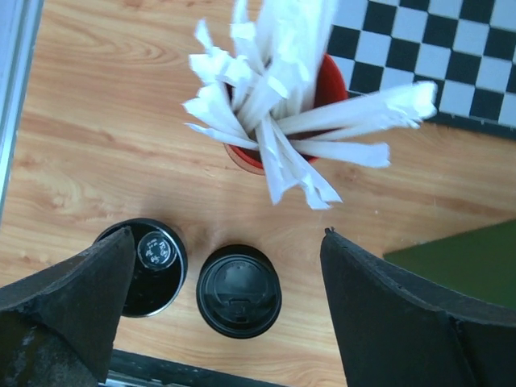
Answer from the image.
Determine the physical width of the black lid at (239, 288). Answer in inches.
3.5 inches
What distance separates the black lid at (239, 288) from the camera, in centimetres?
38.0 centimetres
